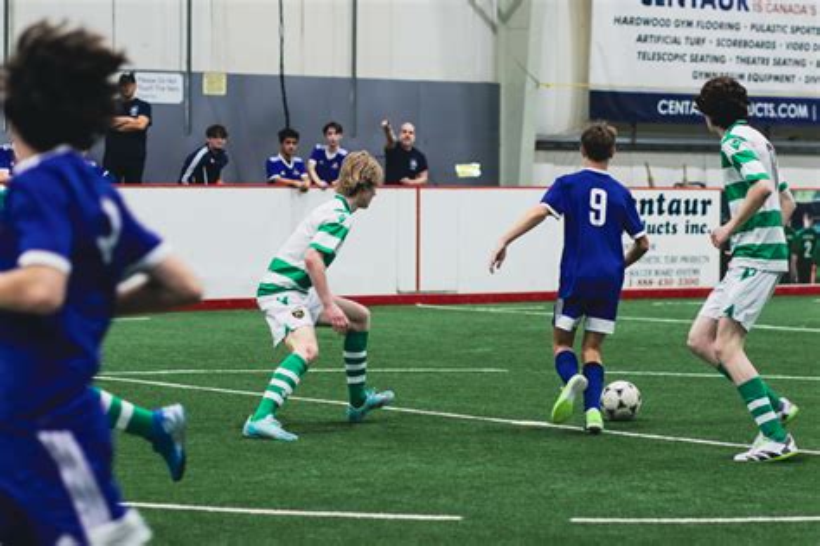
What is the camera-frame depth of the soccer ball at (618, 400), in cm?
1157.8
